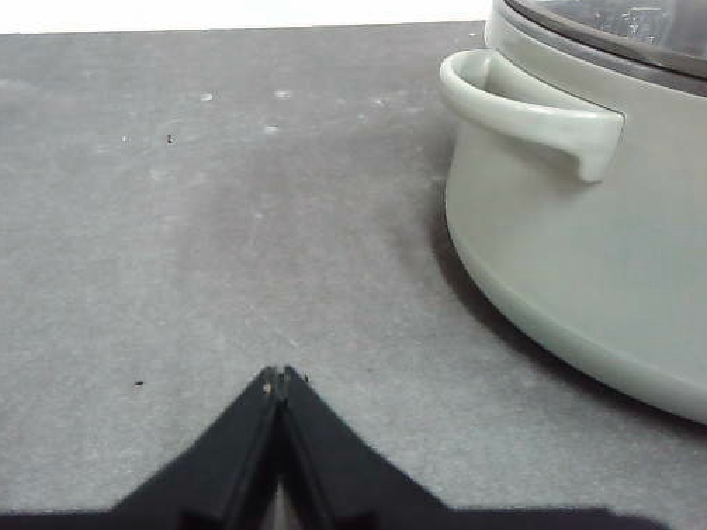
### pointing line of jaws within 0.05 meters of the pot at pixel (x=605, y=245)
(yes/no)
no

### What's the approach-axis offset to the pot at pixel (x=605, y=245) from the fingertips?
about 0.108 meters

